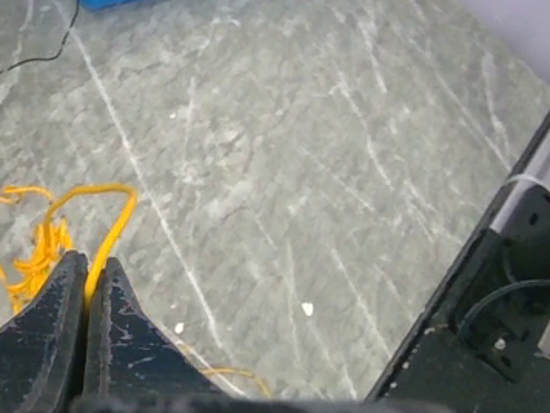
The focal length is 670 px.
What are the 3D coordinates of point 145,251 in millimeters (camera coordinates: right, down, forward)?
(-93, 33, 471)

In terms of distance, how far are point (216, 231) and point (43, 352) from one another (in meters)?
0.421

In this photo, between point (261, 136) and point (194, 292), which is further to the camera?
point (261, 136)

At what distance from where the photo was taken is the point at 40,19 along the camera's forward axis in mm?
506

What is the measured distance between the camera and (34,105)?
1.548ft

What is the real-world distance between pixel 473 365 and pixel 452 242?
0.106 meters

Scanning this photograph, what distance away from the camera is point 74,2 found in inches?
20.83

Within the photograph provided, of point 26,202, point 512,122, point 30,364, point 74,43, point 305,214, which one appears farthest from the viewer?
point 512,122

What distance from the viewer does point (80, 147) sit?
47.8cm

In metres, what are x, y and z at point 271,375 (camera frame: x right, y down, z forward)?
(-0.004, 0.119, 0.481)

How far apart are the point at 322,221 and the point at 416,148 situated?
0.140 metres

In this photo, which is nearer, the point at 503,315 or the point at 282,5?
the point at 503,315

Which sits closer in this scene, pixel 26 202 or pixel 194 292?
pixel 26 202

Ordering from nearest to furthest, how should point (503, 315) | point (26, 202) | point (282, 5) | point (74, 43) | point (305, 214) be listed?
point (26, 202)
point (74, 43)
point (305, 214)
point (503, 315)
point (282, 5)

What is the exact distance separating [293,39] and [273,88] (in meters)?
0.067

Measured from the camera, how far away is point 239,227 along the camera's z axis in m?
0.519

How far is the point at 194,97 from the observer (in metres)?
0.549

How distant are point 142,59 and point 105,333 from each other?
0.475 meters

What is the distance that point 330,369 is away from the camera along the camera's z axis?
0.507 metres

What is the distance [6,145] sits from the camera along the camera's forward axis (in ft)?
1.472

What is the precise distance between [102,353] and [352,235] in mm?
489

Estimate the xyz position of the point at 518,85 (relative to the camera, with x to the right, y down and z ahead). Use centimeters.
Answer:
(24.6, -12.7, 76.2)

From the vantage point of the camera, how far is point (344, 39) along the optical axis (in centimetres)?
66.6
